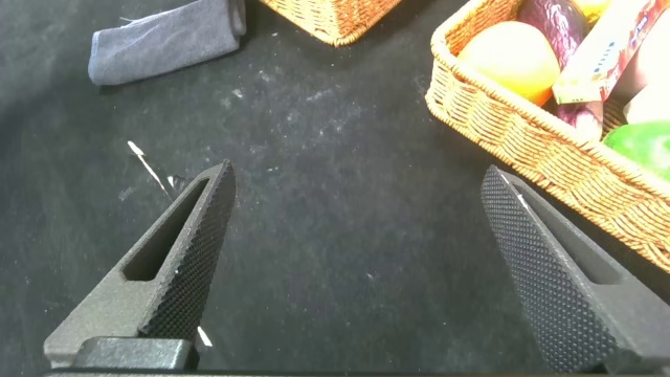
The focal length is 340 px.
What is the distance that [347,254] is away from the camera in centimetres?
26.8

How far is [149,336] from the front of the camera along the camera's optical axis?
6.9 centimetres

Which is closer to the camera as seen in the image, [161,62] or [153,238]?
[153,238]

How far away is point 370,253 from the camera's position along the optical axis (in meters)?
0.27

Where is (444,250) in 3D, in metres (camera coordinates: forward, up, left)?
(0.256, -0.044, -0.084)

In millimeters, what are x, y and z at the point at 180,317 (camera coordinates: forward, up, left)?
(81, -30, 37)

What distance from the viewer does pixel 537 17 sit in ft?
0.91

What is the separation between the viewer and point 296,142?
12.68 inches

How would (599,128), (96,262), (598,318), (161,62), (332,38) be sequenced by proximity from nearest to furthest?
(598,318)
(599,128)
(96,262)
(332,38)
(161,62)

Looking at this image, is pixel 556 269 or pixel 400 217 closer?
pixel 556 269

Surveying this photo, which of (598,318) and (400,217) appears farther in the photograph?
(400,217)

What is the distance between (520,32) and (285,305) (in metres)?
0.26

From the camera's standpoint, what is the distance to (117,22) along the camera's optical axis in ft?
1.49

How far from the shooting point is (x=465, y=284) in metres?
0.24

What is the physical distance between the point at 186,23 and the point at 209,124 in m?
0.14

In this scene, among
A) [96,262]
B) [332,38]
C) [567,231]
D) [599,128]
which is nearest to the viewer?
[567,231]

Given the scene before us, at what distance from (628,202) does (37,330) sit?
18.04 inches

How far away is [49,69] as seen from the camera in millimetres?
435

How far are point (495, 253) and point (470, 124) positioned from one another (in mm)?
106

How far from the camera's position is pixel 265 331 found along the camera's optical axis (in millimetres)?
255

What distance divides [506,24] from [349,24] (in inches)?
6.23

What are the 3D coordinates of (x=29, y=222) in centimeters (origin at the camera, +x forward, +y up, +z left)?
(33.7, -3.1, 30.3)

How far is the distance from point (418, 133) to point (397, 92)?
0.05m
